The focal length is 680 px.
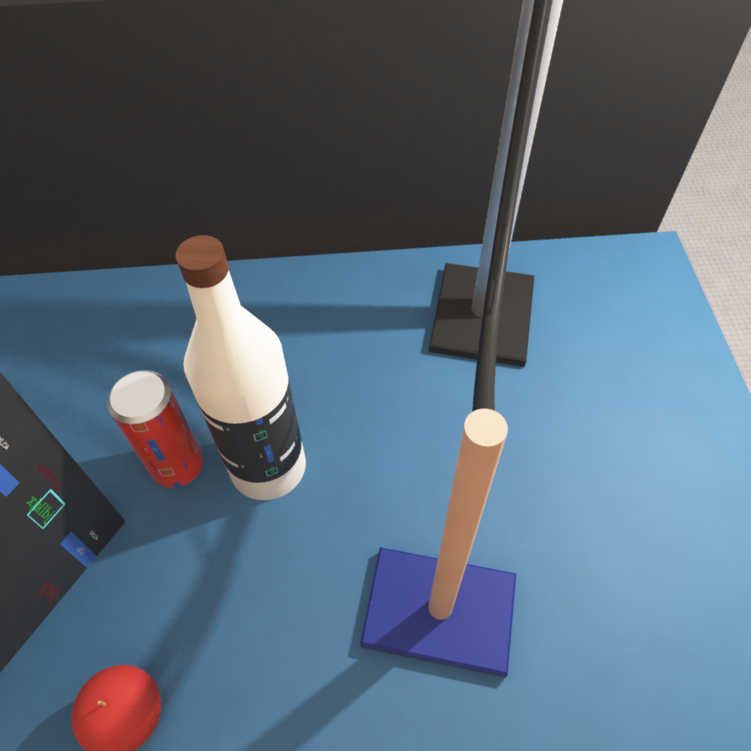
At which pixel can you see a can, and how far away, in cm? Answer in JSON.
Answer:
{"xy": [155, 427], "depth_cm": 57.2}

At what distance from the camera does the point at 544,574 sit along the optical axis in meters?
0.617

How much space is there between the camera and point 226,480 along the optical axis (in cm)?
67.2

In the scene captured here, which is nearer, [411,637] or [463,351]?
[411,637]

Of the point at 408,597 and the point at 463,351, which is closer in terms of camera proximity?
the point at 408,597

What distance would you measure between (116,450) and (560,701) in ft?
1.559

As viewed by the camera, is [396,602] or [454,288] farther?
[454,288]

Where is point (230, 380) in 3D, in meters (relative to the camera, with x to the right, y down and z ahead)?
(-0.106, 0.004, 0.496)

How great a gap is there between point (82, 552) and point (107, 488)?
78mm

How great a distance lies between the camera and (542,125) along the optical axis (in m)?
0.771

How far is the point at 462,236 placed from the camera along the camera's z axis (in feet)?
2.980

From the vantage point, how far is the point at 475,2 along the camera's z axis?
0.650m

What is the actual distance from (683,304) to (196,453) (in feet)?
1.861

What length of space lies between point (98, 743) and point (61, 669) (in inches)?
3.94

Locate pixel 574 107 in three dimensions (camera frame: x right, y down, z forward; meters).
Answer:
(0.221, -0.297, 0.755)

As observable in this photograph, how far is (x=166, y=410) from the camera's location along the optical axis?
570mm

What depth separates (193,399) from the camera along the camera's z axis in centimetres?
72.4

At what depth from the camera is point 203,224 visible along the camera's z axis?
2.799 feet
